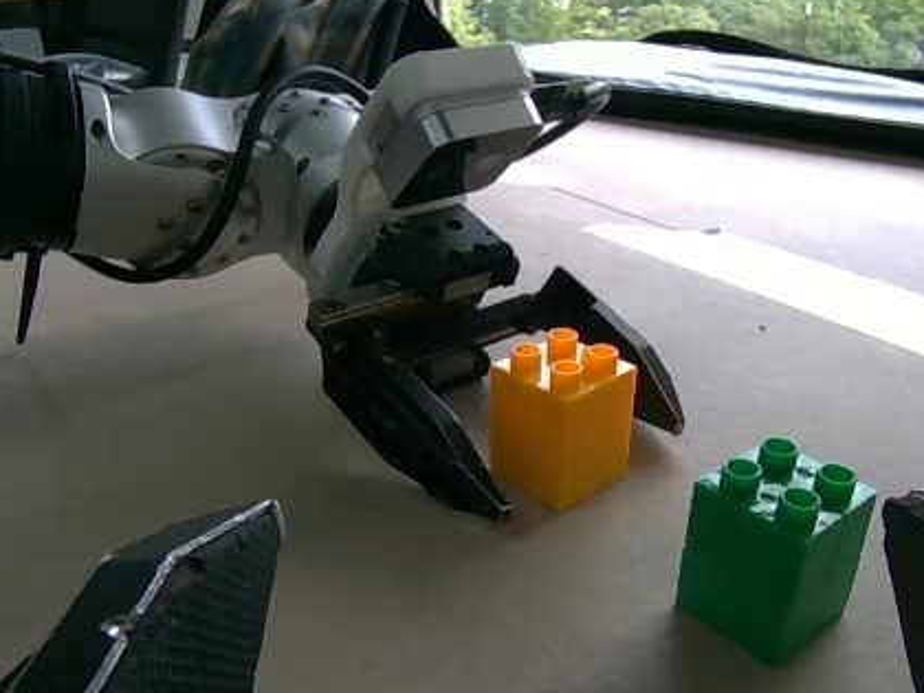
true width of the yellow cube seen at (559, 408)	4 centimetres
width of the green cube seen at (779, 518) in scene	4 centimetres
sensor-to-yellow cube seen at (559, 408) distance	25 centimetres
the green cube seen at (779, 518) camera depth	19 centimetres
